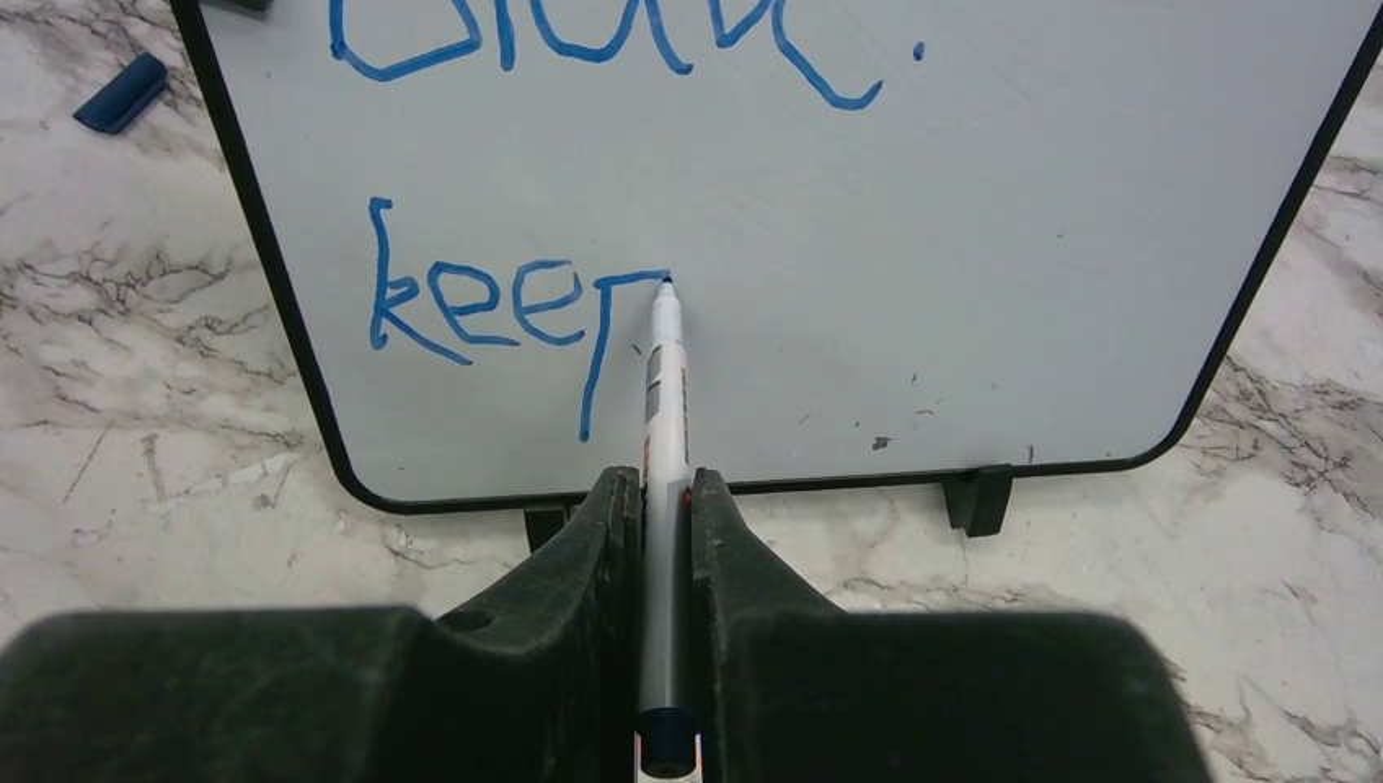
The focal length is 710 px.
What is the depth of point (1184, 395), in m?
0.246
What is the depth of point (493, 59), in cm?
16.7
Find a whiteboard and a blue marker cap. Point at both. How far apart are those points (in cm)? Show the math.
Whiteboard: pixel (953, 191), depth: about 19.7 cm
Blue marker cap: pixel (108, 113), depth: about 29.9 cm
Difference across the image: about 32.9 cm
Depth difference = 29.9 - 19.7 = 10.2 cm
Straight-line distance = sqrt(difference across the image^2 + depth difference^2) = sqrt(32.9^2 + 10.2^2) = 34.4 cm
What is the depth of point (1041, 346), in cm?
22.9
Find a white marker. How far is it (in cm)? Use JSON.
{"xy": [664, 651], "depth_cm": 10.4}
